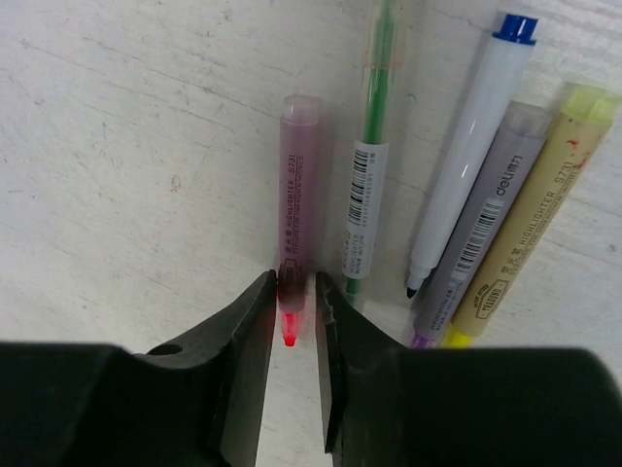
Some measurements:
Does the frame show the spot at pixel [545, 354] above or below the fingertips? Below.
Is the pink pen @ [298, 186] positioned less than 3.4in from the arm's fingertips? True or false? True.
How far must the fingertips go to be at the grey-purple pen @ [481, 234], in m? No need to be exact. 0.07m.
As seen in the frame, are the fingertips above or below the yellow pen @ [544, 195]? Below.
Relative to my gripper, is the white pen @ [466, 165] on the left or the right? Right.
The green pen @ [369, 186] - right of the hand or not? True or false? True.
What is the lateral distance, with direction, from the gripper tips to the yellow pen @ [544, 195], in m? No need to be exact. Right by 0.07m.
